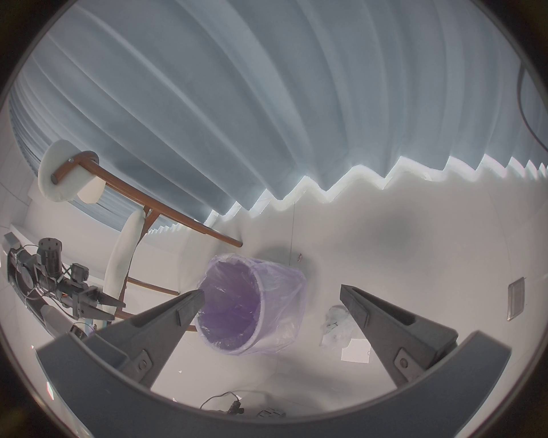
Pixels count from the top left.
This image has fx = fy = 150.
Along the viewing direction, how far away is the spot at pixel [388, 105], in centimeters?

23.6 cm, roughly.

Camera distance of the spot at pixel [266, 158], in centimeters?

Somewhere near 48.6 cm.

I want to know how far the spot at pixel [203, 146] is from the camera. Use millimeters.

I'd estimate 464 mm.

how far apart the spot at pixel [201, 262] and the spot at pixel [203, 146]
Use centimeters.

approx 60.8 cm

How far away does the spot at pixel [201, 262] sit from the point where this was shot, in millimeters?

It's 773 mm away.

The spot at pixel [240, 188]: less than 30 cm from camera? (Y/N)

N

